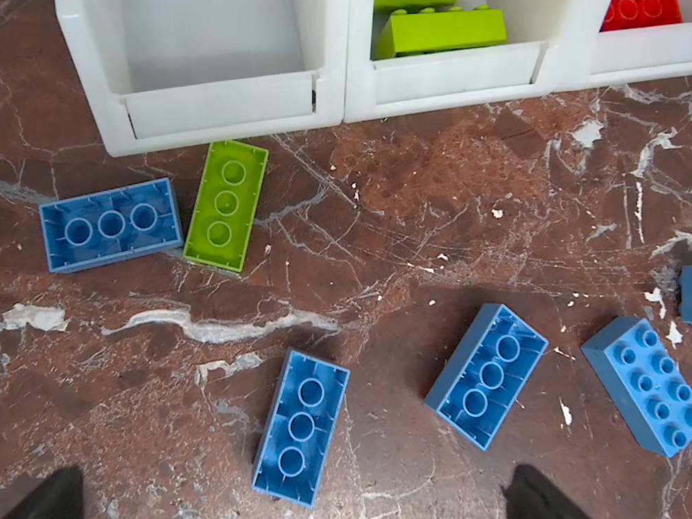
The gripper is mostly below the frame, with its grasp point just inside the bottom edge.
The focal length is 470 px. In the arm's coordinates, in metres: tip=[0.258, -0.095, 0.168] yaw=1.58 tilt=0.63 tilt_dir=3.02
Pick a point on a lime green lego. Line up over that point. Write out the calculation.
Lime green lego: pixel (234, 164)
Where the gripper would land: (259, 381)
Gap right in the image: about -0.015 m
Gap up in the image: about 0.109 m
Image right, in the arm's axes = (cos(yaw), sin(yaw)) = (cos(1.58), sin(1.58)) = (-0.009, 1.000)
Image up, in the arm's axes = (-sin(yaw), cos(yaw)) = (-1.000, -0.009)
Move = gap right * image right + gap up * image up = -0.015 * (-0.009, 1.000) + 0.109 * (-1.000, -0.009) = (-0.109, -0.016) m
New position = tip + move = (0.258, -0.095) + (-0.109, -0.016) = (0.149, -0.111) m
Length of the move = sqrt((-0.109)^2 + (-0.016)^2) = 0.110 m
Lined up before the move (within 0.02 m)? 0.110 >= 0.02, so no
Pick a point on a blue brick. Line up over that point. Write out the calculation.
Blue brick: pixel (488, 368)
Where the gripper would land: (259, 381)
Gap right in the image: about 0.122 m
Gap up in the image: about 0.006 m
Image right, in the arm's axes = (cos(yaw), sin(yaw)) = (cos(1.58), sin(1.58)) = (-0.009, 1.000)
Image up, in the arm's axes = (-sin(yaw), cos(yaw)) = (-1.000, -0.009)
Move = gap right * image right + gap up * image up = 0.122 * (-0.009, 1.000) + 0.006 * (-1.000, -0.009) = (-0.007, 0.122) m
New position = tip + move = (0.258, -0.095) + (-0.007, 0.122) = (0.251, 0.027) m
Length of the move = sqrt((-0.007)^2 + 0.122^2) = 0.122 m
Lined up before the move (within 0.02 m)? 0.122 >= 0.02, so no
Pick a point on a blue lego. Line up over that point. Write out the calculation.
Blue lego: pixel (313, 383)
Where the gripper would land: (259, 381)
Gap right in the image: about 0.027 m
Gap up in the image: about 0.001 m
Image right, in the arm's axes = (cos(yaw), sin(yaw)) = (cos(1.58), sin(1.58)) = (-0.009, 1.000)
Image up, in the arm's axes = (-sin(yaw), cos(yaw)) = (-1.000, -0.009)
Move = gap right * image right + gap up * image up = 0.027 * (-0.009, 1.000) + 0.001 * (-1.000, -0.009) = (-0.001, 0.027) m
New position = tip + move = (0.258, -0.095) + (-0.001, 0.027) = (0.257, -0.068) m
Length of the move = sqrt((-0.001)^2 + 0.027^2) = 0.027 m
Lined up before the move (within 0.02 m)? 0.027 >= 0.02, so no
